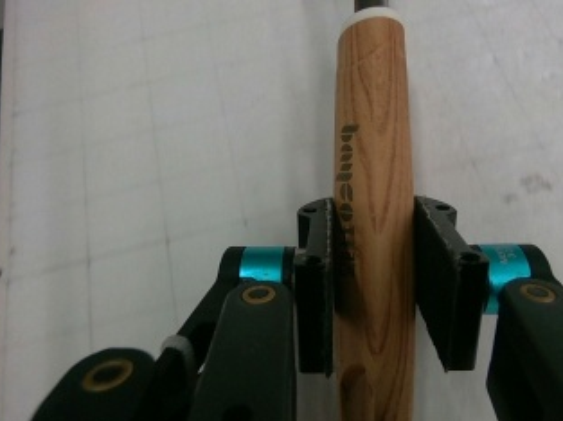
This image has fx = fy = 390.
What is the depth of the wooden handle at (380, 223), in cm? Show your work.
Real size ≈ 1.5 cm
Edge pixels: (340, 223), (411, 223)
Size in pixels = 411 − 340 = 71 px
Distance = focal length × real size / size in pixels = 390 × 1.5 / 71 = 8.2 cm
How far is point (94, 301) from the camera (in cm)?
11.1
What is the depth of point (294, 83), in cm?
13.5
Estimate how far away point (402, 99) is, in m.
0.094
